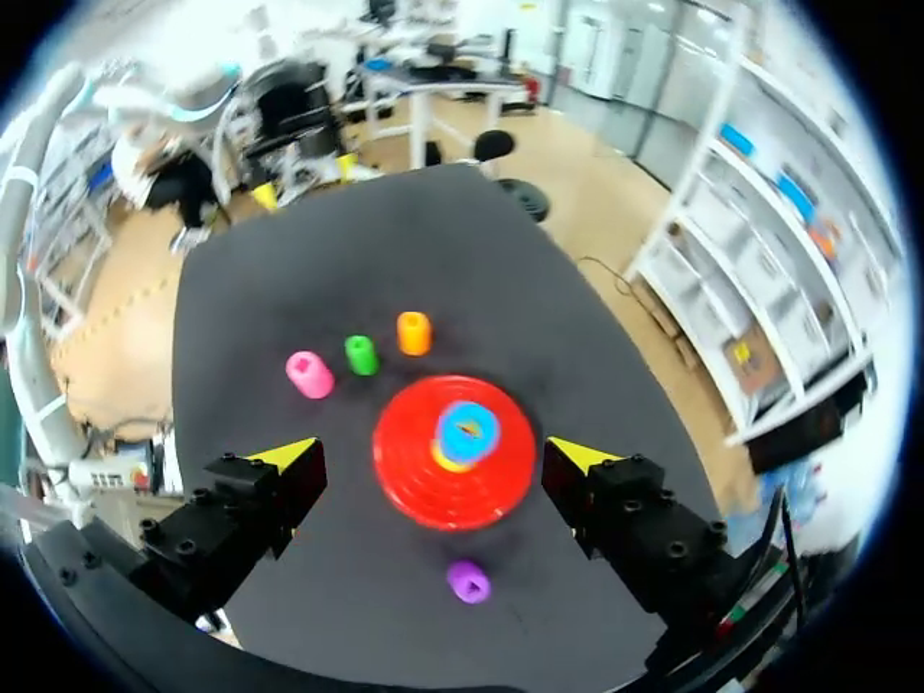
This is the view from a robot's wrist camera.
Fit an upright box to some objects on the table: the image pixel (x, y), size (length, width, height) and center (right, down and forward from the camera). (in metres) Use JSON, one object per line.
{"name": "pink cylinder", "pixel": [306, 370], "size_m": [0.041, 0.040, 0.054], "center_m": [-0.168, 0.037, 0.314]}
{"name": "green cylinder", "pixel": [360, 350], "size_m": [0.029, 0.025, 0.052], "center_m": [-0.110, 0.015, 0.334]}
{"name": "orange cylinder", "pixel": [413, 328], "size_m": [0.038, 0.030, 0.051], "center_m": [-0.055, -0.012, 0.355]}

